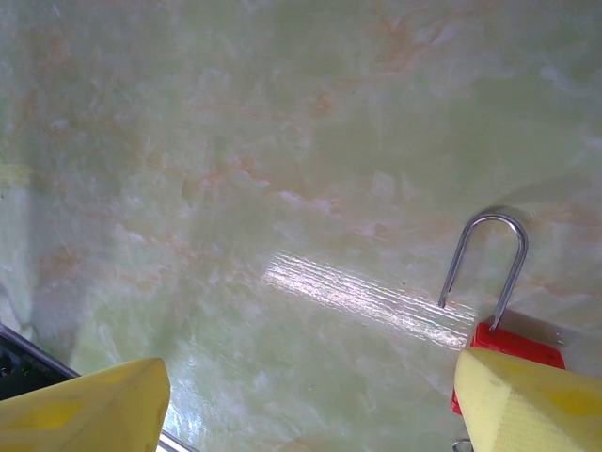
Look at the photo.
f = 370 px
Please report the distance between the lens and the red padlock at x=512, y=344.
17.7cm, roughly.

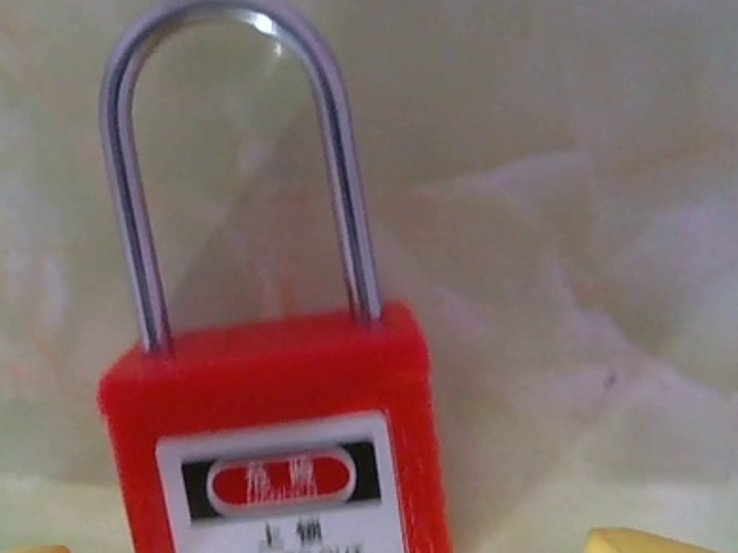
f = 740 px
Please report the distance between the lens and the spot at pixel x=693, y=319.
10.5cm, roughly.

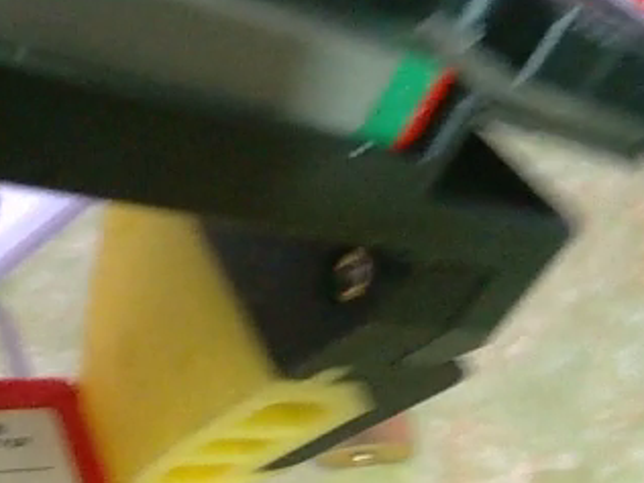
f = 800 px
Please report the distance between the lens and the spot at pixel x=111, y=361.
11.5cm, roughly.

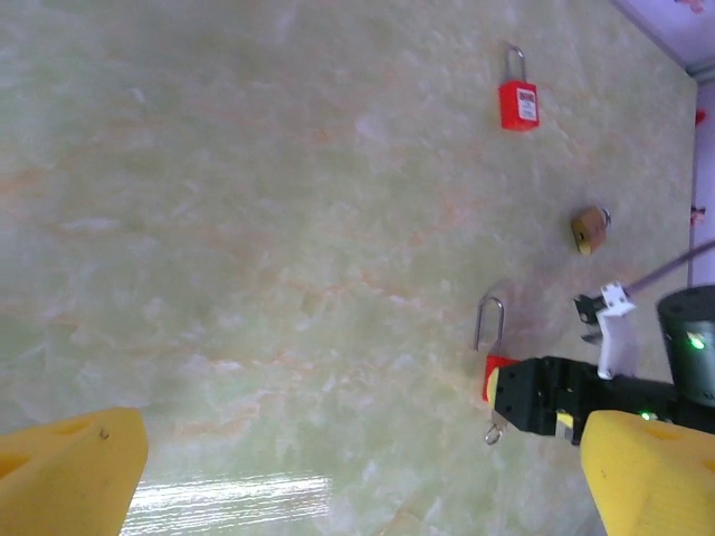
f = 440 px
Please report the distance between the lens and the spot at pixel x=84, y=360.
26.0cm, roughly.

